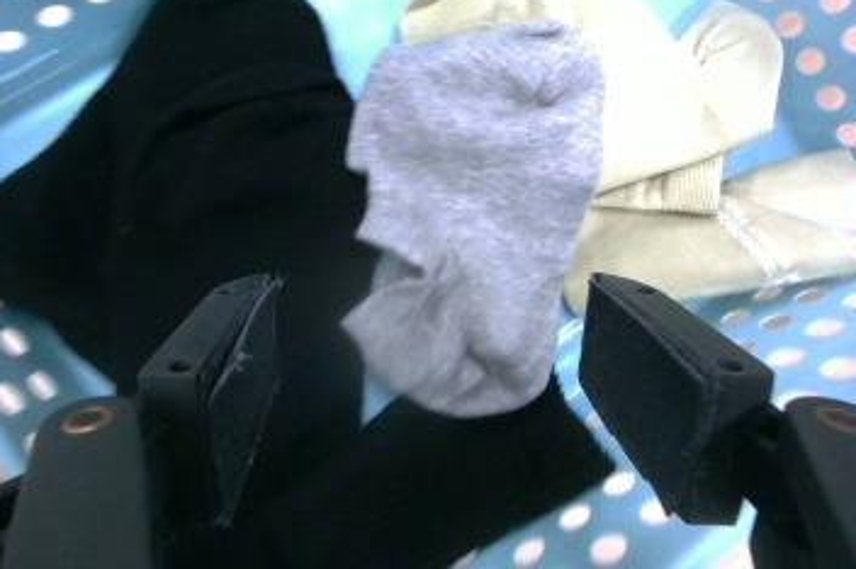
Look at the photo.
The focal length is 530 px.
Input: Determine the length of the grey cloth at column 475, row 149. Use a full sentence.
Output: Taking its longest dimension, the grey cloth at column 475, row 149 measures about 11.9 cm.
